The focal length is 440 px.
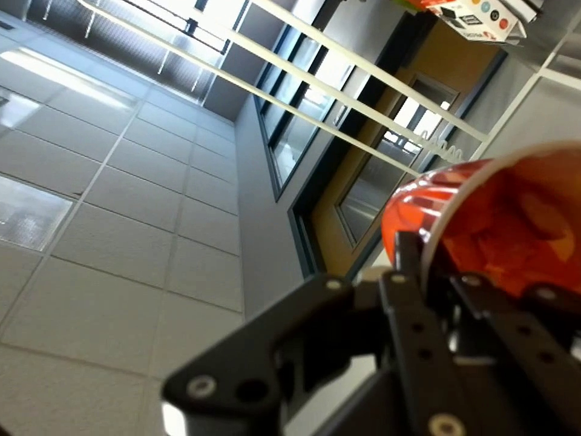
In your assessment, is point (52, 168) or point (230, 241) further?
point (230, 241)

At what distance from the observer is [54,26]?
4.442 meters

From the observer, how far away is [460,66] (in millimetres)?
3099

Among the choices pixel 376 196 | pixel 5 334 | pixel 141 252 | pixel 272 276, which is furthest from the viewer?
pixel 376 196

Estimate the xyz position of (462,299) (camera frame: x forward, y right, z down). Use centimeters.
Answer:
(11.6, 4.6, 2.2)

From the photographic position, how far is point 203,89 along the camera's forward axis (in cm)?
526.8

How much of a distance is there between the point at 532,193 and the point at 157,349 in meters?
2.029

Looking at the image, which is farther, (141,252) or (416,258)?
(141,252)

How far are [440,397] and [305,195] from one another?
3.748 metres

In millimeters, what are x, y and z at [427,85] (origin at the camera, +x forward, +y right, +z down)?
(3266, 1031, -1000)

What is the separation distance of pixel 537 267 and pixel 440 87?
3.282m

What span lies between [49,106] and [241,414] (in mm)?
3524

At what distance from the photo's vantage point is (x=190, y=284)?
2498 mm

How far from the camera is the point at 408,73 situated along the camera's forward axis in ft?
11.377

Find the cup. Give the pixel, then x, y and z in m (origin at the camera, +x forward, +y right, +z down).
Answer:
(540, 242), at (0.188, 0.110, 0.011)

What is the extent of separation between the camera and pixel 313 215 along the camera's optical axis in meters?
3.837

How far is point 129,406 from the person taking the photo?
1.714m

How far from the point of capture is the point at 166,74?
5040mm
